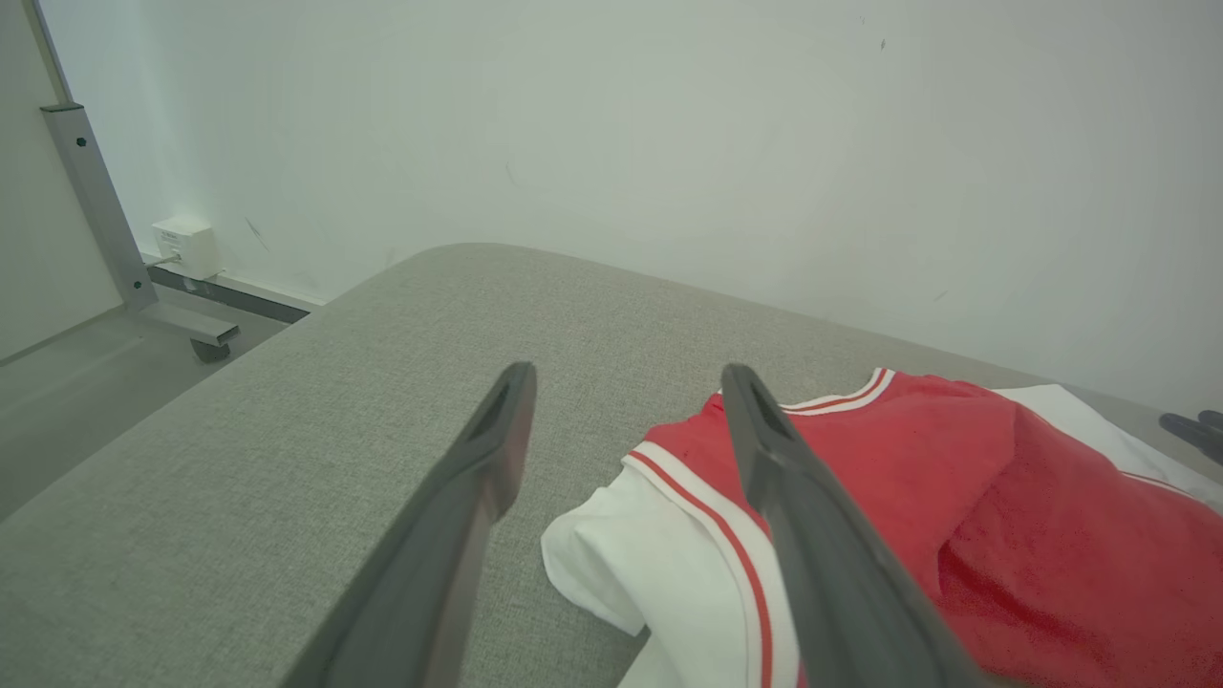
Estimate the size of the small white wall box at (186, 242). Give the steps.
Real size ≈ 10.9 cm
Endpoints: (180, 216), (195, 278)
Apparent size = √((195 - 180)² + (278 - 216)²) = 64 px
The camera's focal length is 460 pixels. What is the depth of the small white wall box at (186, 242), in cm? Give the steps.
Distance = focal length × real size / apparent size = 460 × 10.9 / 64 = 78.3 cm
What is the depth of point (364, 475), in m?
0.220
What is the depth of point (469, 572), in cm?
6.9
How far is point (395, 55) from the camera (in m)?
0.581
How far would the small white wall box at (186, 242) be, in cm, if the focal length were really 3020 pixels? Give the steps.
Distance = focal length × real size / apparent size = 3020 × 10.9 / 64 = 514.3 cm
